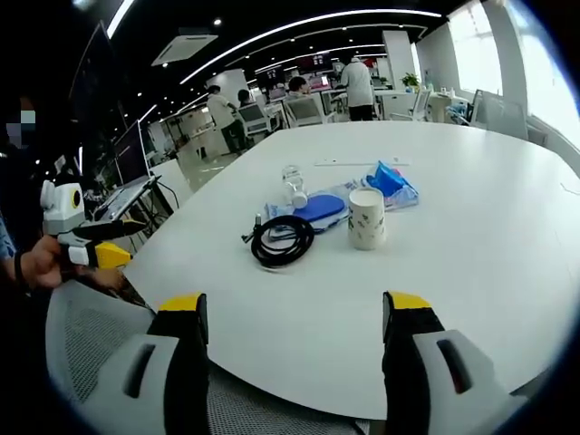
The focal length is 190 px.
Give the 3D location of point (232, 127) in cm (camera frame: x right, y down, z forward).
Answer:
(-117.2, -167.5, 329.2)

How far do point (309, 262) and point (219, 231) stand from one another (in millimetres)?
242

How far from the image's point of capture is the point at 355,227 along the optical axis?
10.99 inches

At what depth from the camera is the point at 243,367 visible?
177 millimetres

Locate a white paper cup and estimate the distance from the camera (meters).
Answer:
(367, 217), 0.261 meters

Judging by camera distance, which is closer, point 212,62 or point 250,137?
point 250,137

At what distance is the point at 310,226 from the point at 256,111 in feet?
9.44

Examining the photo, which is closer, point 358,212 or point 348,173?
point 358,212

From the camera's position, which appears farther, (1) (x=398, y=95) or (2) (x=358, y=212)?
(1) (x=398, y=95)

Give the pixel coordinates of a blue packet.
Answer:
[390,178]

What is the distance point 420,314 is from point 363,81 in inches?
102.41

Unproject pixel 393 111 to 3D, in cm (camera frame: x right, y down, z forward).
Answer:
(149.1, -153.6, 226.3)

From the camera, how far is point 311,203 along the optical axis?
1.332ft

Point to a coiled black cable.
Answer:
(283, 239)

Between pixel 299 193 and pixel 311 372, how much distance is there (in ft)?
1.04

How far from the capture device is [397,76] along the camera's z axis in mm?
3511

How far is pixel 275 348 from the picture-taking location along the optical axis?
195 millimetres

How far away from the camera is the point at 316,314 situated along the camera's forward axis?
223mm

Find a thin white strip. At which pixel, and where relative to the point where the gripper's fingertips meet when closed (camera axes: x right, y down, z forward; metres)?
(349,162), offset (0.157, -0.210, 0.417)

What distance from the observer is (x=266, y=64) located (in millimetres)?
4258

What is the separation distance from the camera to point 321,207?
1.263 ft
